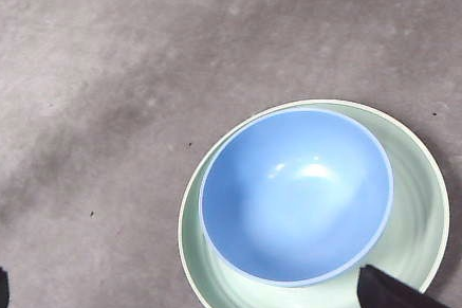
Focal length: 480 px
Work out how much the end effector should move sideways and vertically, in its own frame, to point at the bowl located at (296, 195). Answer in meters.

0.092 meters right, 0.089 meters down

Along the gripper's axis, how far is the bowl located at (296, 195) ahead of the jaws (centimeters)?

About 24.8 centimeters

